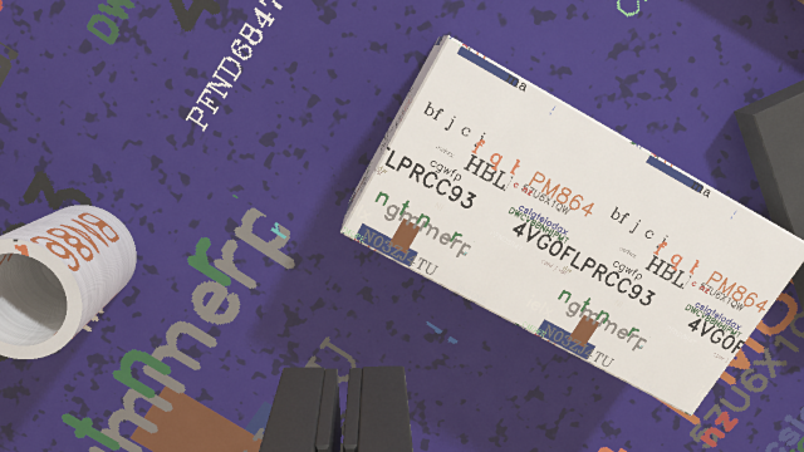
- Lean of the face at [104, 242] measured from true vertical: 1°
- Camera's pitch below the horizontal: 75°
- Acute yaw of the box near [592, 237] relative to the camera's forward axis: 59°
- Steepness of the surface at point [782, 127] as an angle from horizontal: 0°
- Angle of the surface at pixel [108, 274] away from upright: 2°
